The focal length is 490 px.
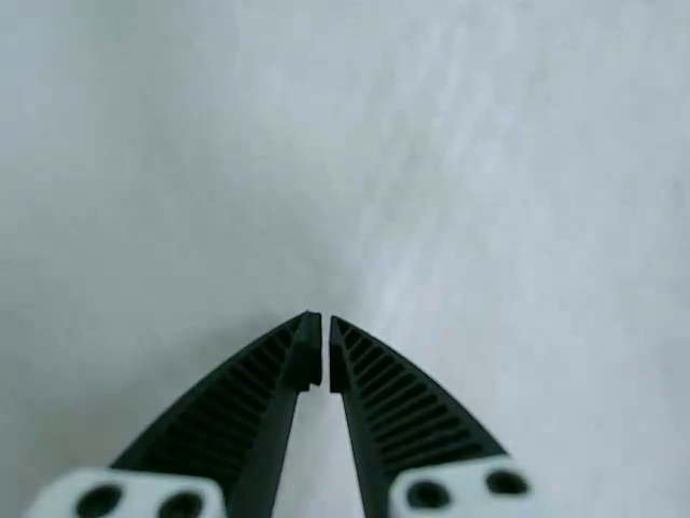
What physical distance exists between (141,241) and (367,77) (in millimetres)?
82

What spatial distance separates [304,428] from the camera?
0.462ft

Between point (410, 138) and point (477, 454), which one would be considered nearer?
point (477, 454)

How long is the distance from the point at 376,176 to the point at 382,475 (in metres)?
0.084

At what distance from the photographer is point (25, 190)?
150 millimetres

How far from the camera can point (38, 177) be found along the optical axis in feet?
0.492

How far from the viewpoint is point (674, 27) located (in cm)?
13.1

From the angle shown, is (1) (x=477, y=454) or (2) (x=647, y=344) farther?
(2) (x=647, y=344)

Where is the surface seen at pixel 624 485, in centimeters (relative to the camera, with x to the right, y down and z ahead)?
(7.5, 6.1, 13.1)

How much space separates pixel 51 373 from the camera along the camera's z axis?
149 millimetres

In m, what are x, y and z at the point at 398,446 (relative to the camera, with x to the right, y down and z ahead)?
(0.009, 0.033, 0.085)

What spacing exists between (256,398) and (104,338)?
2.91 inches

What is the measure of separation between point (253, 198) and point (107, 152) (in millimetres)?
48

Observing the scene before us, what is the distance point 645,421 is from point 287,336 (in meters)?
0.098

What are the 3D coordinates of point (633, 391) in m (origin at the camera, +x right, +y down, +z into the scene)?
(0.077, 0.036, 0.131)

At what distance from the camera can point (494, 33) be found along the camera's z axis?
0.136 meters

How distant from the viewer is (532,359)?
0.134 m

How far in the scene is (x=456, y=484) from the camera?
72mm

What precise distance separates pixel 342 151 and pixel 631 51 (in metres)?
0.083

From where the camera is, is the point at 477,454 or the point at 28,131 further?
the point at 28,131

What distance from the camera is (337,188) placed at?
140mm
